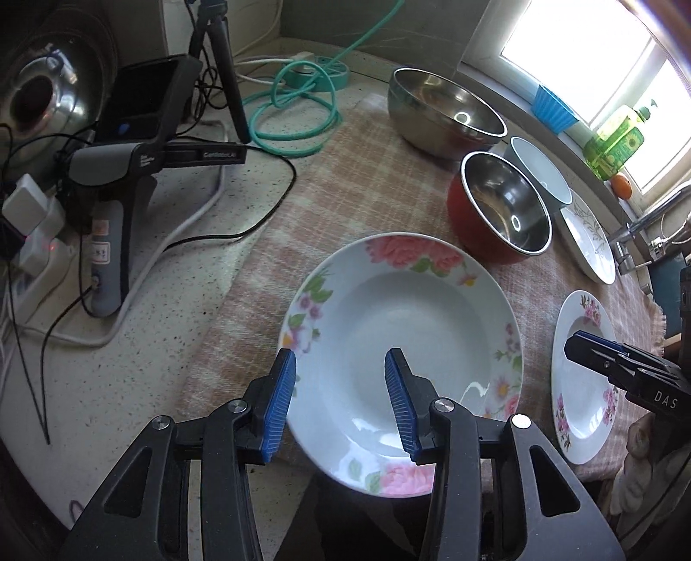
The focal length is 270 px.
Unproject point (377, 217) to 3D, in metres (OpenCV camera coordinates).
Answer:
(0.032, -0.060, 0.226)

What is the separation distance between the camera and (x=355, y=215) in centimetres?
22.3

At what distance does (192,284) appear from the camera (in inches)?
8.02

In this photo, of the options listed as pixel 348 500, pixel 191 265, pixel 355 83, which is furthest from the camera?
pixel 355 83

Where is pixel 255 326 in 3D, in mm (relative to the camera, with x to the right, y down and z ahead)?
(-58, 27, 175)

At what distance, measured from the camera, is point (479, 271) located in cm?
18.5

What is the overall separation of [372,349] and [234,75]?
30.7 centimetres

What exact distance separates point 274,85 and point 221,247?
212mm

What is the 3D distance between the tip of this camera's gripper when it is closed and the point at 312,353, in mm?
31

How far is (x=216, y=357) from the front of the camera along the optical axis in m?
0.160

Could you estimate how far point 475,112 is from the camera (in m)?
0.255

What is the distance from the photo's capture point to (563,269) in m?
0.256

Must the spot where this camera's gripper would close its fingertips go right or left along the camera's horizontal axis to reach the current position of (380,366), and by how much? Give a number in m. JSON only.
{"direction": "right", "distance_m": 0.028}

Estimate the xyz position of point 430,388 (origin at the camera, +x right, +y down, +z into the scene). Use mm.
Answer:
(32, 37, 87)

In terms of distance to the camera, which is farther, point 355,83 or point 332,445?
point 355,83

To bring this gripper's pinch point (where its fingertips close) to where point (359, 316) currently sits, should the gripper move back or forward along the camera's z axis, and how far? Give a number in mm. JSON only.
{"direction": "forward", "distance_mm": 50}

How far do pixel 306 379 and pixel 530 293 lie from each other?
241 millimetres

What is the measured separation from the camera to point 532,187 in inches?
8.12

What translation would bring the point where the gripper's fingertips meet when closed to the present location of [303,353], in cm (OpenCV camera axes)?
(-2.1, 0.4, 2.1)

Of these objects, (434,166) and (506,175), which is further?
(434,166)

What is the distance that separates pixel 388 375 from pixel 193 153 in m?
0.206

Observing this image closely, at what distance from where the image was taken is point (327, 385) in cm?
15.6

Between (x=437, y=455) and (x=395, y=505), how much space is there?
0.156 m

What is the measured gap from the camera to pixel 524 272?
239 millimetres

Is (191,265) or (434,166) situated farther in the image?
(434,166)

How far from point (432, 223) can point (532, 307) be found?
14.1 cm

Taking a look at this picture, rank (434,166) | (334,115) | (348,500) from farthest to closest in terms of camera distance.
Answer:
(334,115) → (434,166) → (348,500)
